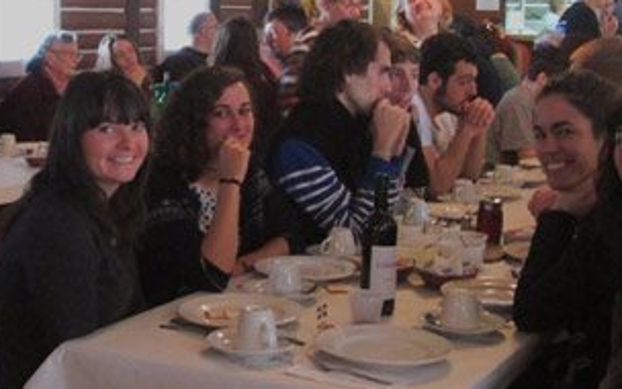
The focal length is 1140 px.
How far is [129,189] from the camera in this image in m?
2.75

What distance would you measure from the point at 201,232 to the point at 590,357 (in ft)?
3.56

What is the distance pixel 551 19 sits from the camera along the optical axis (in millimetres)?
13096

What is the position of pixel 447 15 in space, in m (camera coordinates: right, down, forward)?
(0.85, -1.12, 7.18)

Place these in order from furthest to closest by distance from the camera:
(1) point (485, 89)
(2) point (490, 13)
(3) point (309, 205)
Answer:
(2) point (490, 13) → (1) point (485, 89) → (3) point (309, 205)

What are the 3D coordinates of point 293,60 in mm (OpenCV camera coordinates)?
(-92, -707, 5993)

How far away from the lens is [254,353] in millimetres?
2240

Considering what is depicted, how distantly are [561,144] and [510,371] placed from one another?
77cm

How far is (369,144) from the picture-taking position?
383 cm

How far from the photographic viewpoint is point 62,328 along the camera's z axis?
2.39m

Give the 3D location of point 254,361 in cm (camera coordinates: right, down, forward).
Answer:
(-11, 33, 225)

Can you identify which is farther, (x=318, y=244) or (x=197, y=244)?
(x=318, y=244)

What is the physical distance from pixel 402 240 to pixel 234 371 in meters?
1.43

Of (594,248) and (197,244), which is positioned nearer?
(594,248)

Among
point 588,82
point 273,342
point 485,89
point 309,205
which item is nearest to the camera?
point 273,342

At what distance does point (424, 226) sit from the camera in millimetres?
3719

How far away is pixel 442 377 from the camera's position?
7.37 ft

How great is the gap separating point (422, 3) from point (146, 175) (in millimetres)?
3866

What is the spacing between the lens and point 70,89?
103 inches

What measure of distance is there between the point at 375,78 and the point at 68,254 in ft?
5.34

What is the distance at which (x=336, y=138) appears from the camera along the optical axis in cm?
372

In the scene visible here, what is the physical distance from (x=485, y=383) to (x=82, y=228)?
2.98ft

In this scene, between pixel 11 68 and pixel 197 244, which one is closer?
pixel 197 244
